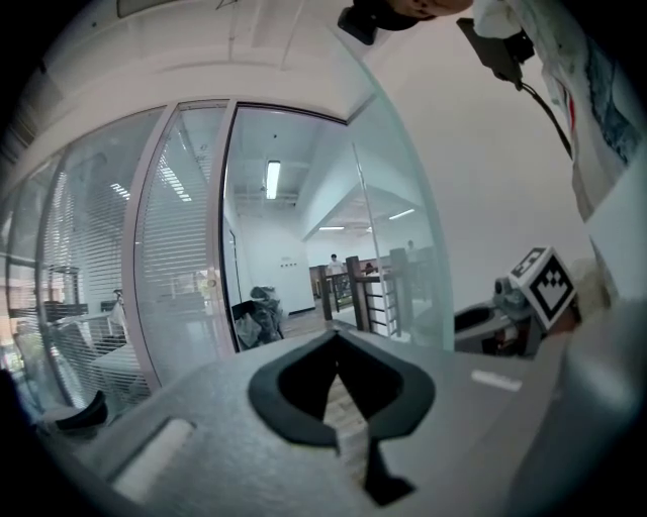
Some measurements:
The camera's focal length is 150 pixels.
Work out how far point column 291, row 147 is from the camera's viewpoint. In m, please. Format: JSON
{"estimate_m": 2.523}
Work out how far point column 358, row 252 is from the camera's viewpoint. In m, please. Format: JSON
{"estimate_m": 4.345}
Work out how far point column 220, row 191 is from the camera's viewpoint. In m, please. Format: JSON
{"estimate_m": 0.573}
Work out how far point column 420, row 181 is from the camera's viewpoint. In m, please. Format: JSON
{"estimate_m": 0.758}
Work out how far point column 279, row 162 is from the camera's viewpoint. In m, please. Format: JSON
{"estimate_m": 2.072}
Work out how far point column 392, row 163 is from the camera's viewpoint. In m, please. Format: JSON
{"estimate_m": 0.893}
